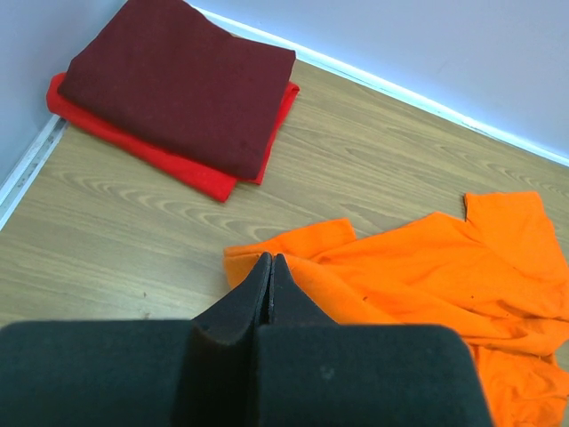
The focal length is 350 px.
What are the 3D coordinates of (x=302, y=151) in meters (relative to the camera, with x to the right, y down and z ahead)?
(0.023, -0.094, 0.497)

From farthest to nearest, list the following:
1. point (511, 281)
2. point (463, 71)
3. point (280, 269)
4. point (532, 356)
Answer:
point (463, 71) → point (511, 281) → point (532, 356) → point (280, 269)

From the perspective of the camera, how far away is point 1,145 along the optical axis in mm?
386

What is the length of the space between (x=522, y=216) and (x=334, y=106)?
349mm

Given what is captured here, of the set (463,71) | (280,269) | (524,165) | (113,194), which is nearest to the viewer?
(280,269)

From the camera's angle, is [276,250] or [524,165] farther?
[524,165]

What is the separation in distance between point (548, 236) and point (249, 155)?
49.4cm

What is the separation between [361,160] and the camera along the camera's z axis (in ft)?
1.704

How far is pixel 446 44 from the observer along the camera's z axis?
52.1 centimetres

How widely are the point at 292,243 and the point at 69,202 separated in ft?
0.854

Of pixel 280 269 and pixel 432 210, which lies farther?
pixel 432 210

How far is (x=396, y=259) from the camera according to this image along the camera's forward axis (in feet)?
1.511

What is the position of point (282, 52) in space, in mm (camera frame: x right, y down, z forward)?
(-6, -232, 487)

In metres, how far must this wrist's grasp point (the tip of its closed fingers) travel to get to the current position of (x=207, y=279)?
0.266

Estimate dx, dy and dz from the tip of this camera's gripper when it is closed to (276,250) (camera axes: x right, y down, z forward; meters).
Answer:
(-0.006, 0.021, 0.272)

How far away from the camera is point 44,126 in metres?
0.431

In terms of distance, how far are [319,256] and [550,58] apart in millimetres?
451

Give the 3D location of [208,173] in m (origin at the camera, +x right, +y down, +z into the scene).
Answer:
(-0.095, -0.054, 0.422)

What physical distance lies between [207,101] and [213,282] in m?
0.219

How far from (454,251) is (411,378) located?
51.4cm

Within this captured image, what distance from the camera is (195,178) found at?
42.0 cm

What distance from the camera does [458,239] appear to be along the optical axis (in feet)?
1.646

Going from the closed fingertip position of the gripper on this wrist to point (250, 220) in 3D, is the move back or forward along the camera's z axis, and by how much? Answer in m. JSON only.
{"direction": "forward", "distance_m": 0.288}

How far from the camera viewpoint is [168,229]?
0.407 metres

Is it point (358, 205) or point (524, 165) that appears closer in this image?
point (358, 205)

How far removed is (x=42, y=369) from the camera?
0.031 m

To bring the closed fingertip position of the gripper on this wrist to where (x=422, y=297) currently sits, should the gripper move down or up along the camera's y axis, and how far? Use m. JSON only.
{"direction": "down", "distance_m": 0.077}
